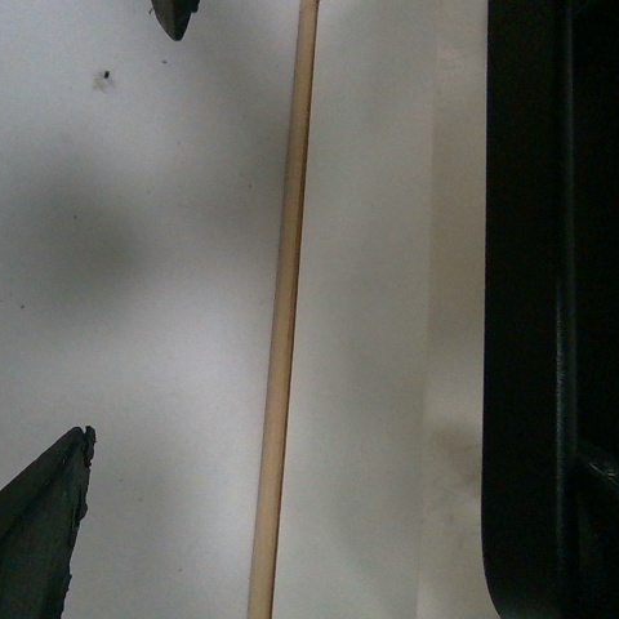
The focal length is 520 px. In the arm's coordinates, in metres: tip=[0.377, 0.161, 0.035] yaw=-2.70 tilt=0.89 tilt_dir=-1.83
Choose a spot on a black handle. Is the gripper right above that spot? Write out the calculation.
Black handle: at (560, 311)
Going straight down, the gripper lands at: (44, 396)
Gap right in the picture ≈ 0.019 m
Gap up in the picture ≈ 0.022 m
Picture right, in the arm's axes = (cos(yaw), sin(yaw)) = (cos(-2.70), sin(-2.70)) = (-0.904, -0.427)
Picture up, in the arm's axes = (-sin(yaw), cos(yaw)) = (0.427, -0.904)
Move = gap right * picture right + gap up * picture up = 0.019 * (-0.904, -0.427) + 0.022 * (0.427, -0.904) = (-0.008, -0.028) m
Goal = tip + move = (0.377, 0.161) + (-0.008, -0.028) = (0.369, 0.133) m
Distance to move = sqrt((-0.008)^2 + (-0.028)^2) = 0.029 m
Lined up (within 0.02 m)? 0.029 >= 0.02, so no
